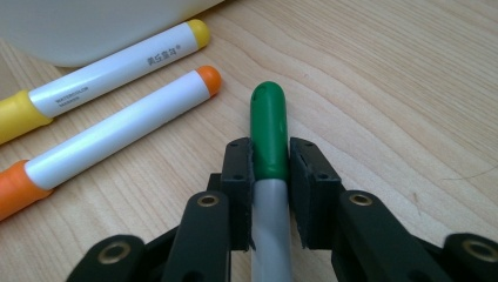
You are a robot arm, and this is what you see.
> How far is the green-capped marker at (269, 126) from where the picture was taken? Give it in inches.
3.7 inches from the camera.
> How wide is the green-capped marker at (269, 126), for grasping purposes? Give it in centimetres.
My estimate is 1.4 centimetres.
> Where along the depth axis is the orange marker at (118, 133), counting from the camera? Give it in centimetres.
I'd say 10.7 centimetres.
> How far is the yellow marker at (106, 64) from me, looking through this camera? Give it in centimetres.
Its depth is about 12.2 centimetres.
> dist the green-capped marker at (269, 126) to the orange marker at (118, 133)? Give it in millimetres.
64 millimetres or so.
